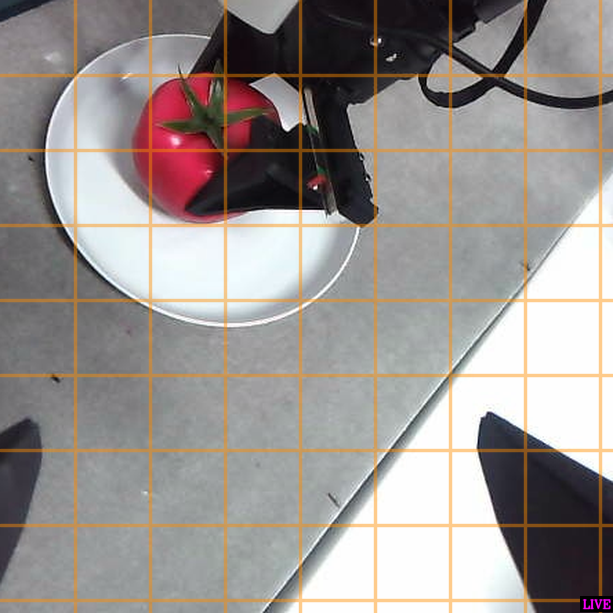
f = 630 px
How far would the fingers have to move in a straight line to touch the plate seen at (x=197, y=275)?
233 millimeters.

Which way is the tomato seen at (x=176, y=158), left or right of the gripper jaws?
Left.

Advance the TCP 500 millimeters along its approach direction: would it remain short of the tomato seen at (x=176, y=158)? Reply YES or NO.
NO.

